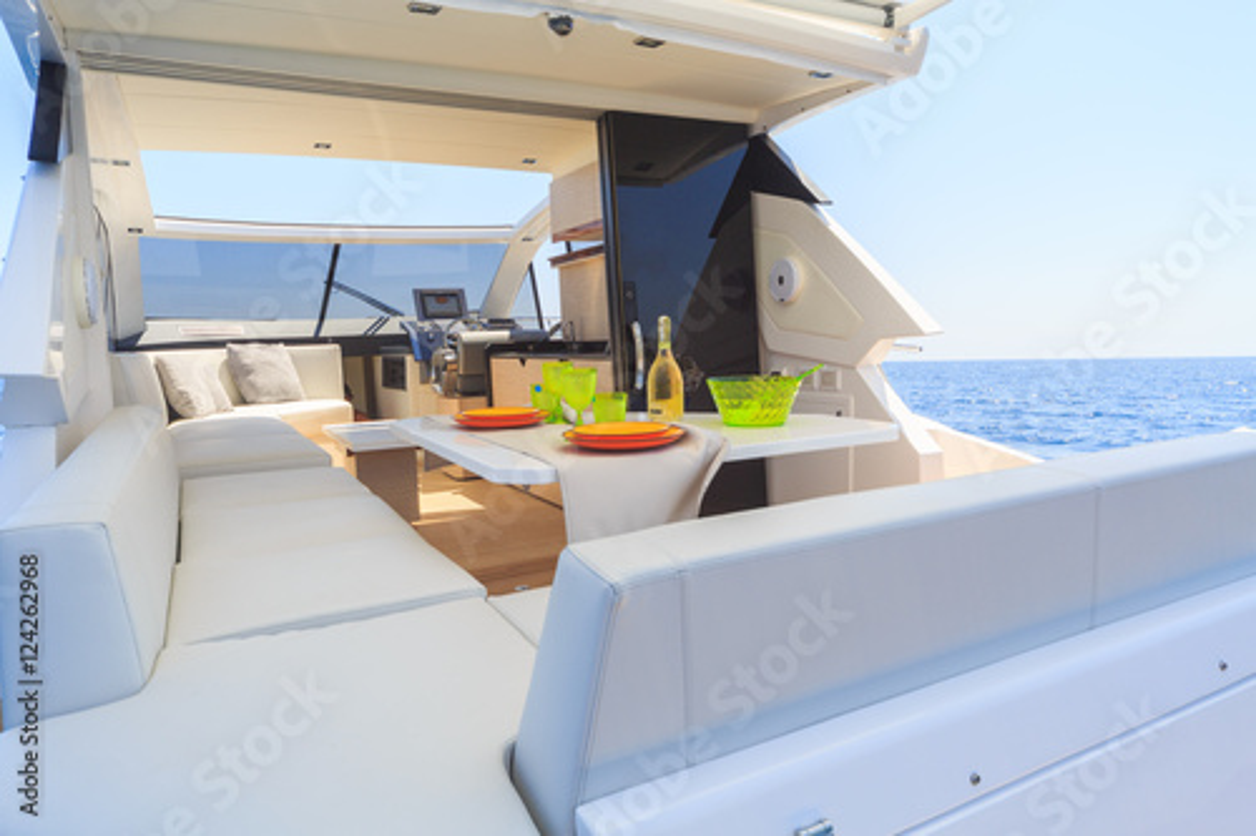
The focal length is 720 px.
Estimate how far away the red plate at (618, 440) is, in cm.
155.5
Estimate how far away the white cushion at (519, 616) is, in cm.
126.7
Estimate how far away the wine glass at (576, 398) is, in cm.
200.4
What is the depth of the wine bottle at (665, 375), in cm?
207.2
